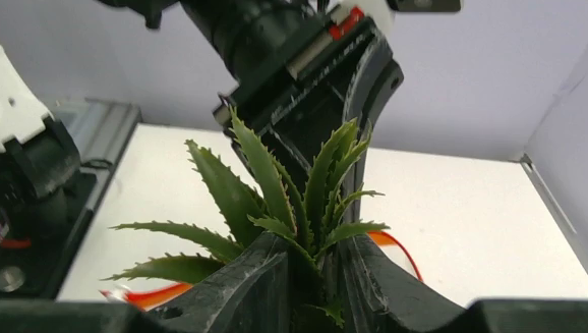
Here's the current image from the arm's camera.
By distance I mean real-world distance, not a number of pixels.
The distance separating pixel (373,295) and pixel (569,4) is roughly 77.6 centimeters.
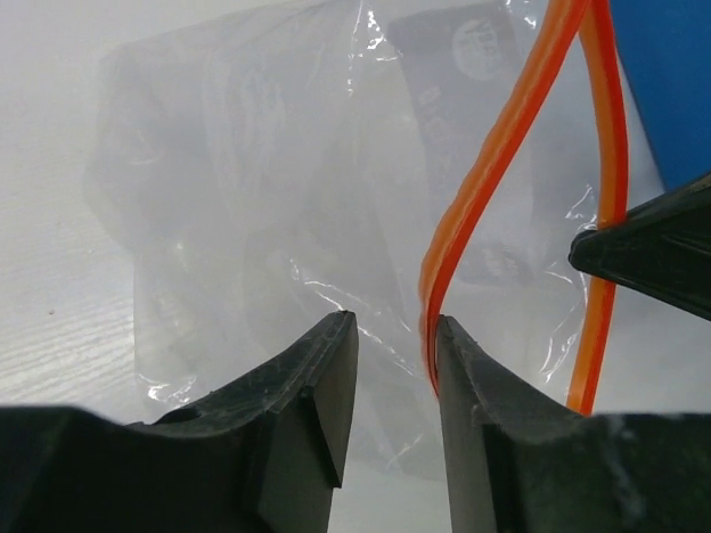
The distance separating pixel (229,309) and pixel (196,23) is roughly 20.5 centimeters.
